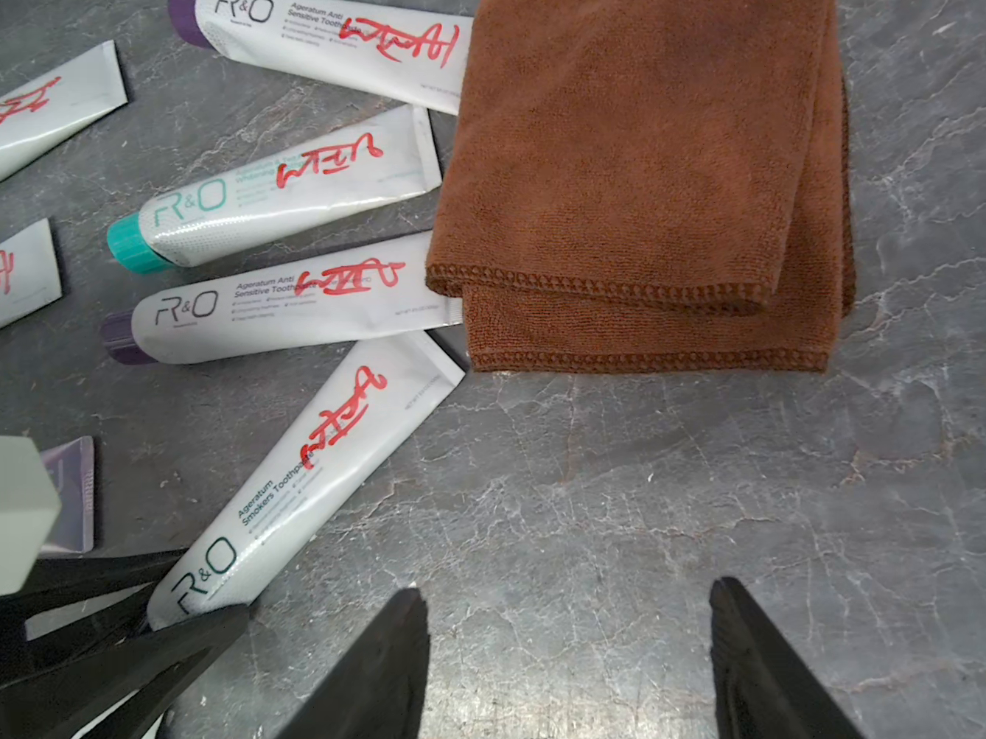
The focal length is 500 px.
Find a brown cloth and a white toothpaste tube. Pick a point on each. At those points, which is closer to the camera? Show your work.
Brown cloth: pixel (642, 231), depth ~ 18.3 cm
White toothpaste tube: pixel (396, 376), depth ~ 22.6 cm
Depths: 18.3 < 22.6
Answer: brown cloth
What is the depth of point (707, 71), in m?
0.186
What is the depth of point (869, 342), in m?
0.190
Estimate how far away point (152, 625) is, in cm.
20.9
